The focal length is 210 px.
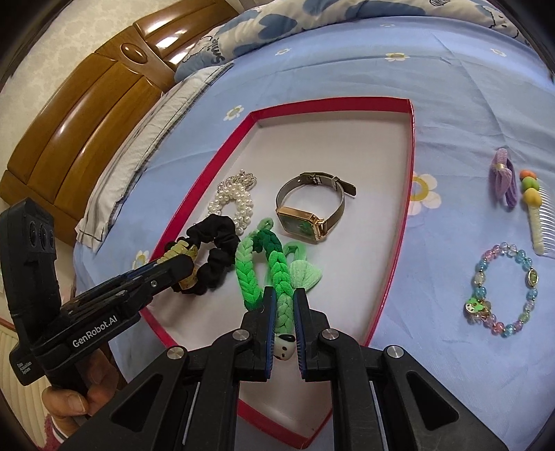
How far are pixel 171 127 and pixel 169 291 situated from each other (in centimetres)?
51.7

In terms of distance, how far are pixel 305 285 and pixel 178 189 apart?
261 millimetres

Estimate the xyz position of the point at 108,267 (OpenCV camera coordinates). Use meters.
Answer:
(-0.338, 0.057, 0.313)

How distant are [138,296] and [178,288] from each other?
6.2 centimetres

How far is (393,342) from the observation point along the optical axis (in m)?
0.104

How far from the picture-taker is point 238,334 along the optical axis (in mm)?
78

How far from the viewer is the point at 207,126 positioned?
14.58 inches

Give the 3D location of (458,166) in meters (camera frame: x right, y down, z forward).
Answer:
(0.151, -0.062, 0.128)

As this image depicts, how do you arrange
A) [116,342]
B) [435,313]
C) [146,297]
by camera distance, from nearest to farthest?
[435,313], [146,297], [116,342]

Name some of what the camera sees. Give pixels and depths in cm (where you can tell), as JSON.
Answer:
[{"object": "black scrunchie", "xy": [216, 253], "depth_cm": 16.9}, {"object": "red-rimmed tray", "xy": [411, 145]}, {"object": "green-faced watch", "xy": [309, 212]}, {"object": "purple bow clip", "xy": [503, 177]}, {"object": "beaded bracelet", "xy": [503, 287]}, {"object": "comb clip", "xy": [535, 215]}]

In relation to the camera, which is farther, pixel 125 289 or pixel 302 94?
pixel 302 94

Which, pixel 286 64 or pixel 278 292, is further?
pixel 286 64

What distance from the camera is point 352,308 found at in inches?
4.90

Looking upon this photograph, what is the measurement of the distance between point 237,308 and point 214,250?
0.164 ft

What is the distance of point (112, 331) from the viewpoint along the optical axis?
0.095m

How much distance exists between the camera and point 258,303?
0.124 metres

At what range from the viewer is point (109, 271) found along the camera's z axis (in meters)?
0.302

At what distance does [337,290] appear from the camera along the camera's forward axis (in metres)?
0.134
